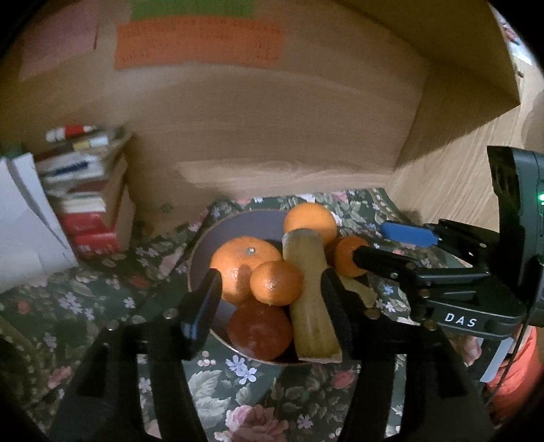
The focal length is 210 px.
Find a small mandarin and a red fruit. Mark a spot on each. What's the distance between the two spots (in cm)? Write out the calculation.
Small mandarin: pixel (276, 283), depth ≈ 12.9 cm
Red fruit: pixel (260, 328), depth ≈ 12.6 cm
Difference in the image plane ≈ 3.4 cm
Depth difference = 12.9 − 12.6 = 0.3 cm
Distance = √(difference in the image plane² + depth difference²) = √(3.4² + 0.3²) = 3.4 cm
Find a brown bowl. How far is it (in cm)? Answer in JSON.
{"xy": [204, 244], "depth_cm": 21.4}
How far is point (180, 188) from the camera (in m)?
0.280
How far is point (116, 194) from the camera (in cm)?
19.0
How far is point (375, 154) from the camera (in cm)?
36.6
